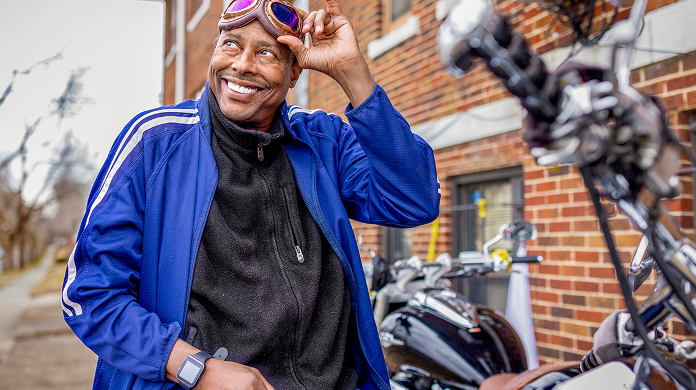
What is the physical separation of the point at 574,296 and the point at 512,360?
175 centimetres

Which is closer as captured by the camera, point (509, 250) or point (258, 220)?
point (258, 220)

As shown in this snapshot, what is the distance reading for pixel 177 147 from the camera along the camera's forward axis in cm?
167

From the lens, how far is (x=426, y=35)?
5233 millimetres

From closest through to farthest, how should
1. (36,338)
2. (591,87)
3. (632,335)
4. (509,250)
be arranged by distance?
(591,87) → (632,335) → (509,250) → (36,338)

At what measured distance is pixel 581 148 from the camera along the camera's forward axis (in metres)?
0.77

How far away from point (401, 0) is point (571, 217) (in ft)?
10.3

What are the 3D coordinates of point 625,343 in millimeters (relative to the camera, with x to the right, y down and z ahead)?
(557, 299, 1179)

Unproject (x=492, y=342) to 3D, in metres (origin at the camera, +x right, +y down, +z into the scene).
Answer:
(0.52, 0.54, 2.13)

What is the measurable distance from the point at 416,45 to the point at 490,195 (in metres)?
1.59

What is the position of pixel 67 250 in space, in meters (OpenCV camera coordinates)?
(-19.23, 3.84, 39.85)

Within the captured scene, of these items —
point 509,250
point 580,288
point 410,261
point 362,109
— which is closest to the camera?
point 362,109

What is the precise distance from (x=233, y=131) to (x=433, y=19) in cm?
379

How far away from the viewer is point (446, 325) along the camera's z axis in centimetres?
223

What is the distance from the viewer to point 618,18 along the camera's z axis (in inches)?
137

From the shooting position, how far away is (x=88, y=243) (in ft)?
4.83

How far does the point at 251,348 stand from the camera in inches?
61.7

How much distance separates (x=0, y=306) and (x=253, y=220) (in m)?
16.4

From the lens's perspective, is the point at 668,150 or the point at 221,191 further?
the point at 221,191

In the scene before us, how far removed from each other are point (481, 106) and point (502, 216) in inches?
36.8

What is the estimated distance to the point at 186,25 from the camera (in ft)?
49.2

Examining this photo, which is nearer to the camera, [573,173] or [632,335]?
[632,335]

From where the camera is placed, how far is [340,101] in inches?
270
